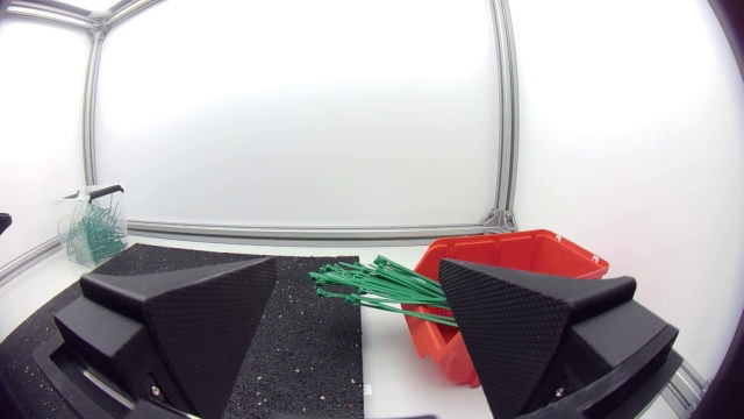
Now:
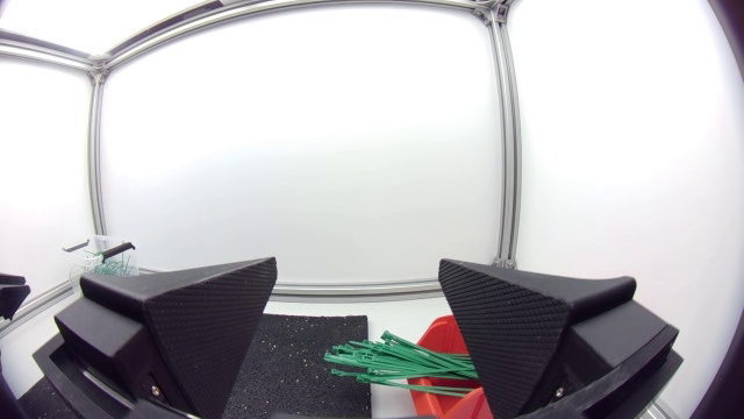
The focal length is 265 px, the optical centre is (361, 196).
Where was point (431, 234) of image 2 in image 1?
[427, 180]
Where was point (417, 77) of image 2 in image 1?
[417, 27]
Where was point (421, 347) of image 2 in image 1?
[418, 274]
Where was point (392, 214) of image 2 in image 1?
[387, 157]
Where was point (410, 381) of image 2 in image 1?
[406, 306]
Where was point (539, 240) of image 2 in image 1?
[537, 190]
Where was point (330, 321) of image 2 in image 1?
[320, 261]
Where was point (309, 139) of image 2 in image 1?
[308, 79]
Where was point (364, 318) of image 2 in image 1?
[356, 258]
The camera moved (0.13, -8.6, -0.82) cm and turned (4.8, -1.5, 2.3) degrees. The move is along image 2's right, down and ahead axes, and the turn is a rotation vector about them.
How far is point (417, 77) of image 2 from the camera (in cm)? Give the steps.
In image 1: (417, 27)
Lens distortion: too large to triangulate
Depth ≈ 57.5 cm
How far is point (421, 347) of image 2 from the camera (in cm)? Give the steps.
In image 1: (418, 274)
Lens distortion: too large to triangulate
Depth ≈ 31.5 cm
